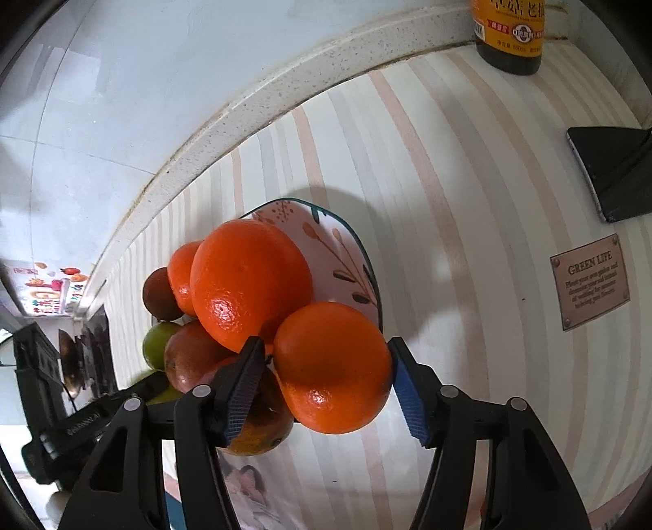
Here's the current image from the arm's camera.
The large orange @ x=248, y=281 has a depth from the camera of 12 cm.
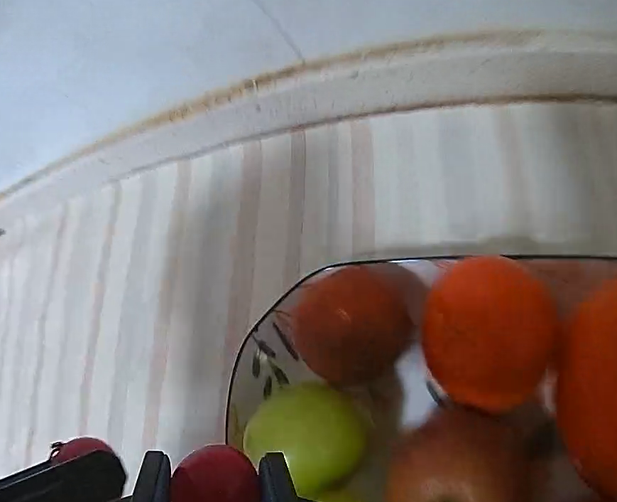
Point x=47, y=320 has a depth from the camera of 36 cm.
